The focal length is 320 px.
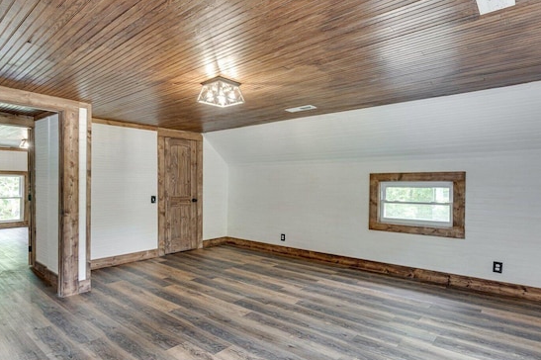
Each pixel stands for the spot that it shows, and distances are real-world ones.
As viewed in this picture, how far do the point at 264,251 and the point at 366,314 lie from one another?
10.5 feet

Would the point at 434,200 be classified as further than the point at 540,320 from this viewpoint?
Yes

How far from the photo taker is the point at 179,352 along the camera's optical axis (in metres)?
2.54

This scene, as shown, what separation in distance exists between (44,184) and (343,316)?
4352 millimetres

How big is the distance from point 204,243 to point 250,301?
10.2 feet

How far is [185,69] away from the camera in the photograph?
2.90 m

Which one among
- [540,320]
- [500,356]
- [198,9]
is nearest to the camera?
[198,9]

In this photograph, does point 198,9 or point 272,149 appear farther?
point 272,149

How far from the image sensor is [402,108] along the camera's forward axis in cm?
388

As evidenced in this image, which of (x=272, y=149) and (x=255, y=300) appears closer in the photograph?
(x=255, y=300)

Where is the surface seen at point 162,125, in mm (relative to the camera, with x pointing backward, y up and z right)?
(-5606, 939, -1852)

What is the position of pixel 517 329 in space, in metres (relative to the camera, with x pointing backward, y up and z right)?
(-2.90, -1.40, 2.31)

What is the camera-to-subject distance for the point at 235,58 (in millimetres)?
2657

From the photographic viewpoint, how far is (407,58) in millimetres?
2585

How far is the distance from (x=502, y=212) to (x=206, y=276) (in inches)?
158

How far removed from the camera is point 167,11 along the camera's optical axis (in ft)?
6.40

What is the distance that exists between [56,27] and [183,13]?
92 centimetres

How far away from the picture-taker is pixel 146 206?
565cm

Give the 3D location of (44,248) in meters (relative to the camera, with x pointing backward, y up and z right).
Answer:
(-4.58, -0.98, -3.19)

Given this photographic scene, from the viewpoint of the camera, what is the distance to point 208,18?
202 cm

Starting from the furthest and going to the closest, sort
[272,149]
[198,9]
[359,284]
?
[272,149], [359,284], [198,9]

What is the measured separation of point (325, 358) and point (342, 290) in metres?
1.66

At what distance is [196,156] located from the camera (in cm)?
642
